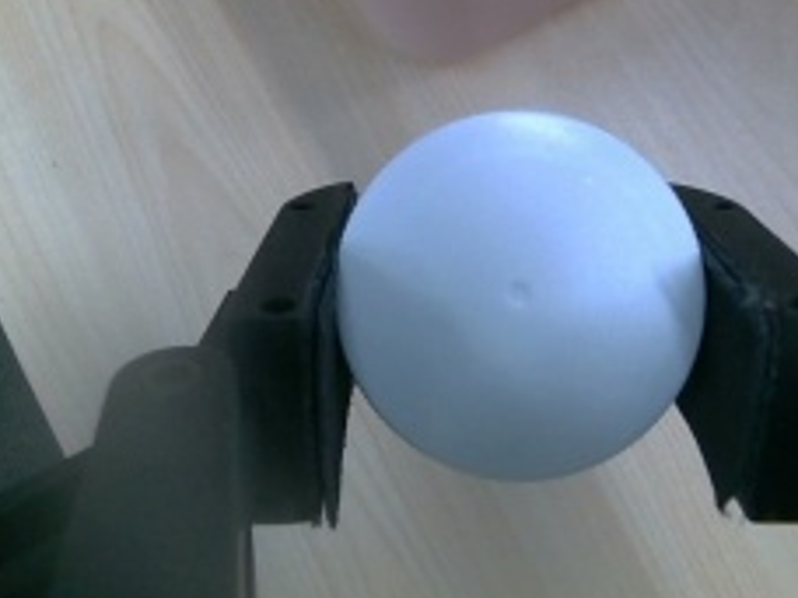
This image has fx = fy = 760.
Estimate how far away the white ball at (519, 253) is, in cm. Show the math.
Physical size ~ 4.1 cm
Endpoints: (519, 113), (519, 477)
Size in pixels = 477 - 113 = 364 px
Distance from the camera = focal length * physical size / size in pixels = 760 * 4.1 / 364 = 8.6 cm
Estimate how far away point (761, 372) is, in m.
0.07
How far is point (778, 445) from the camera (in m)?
0.07
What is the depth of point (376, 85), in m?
0.23
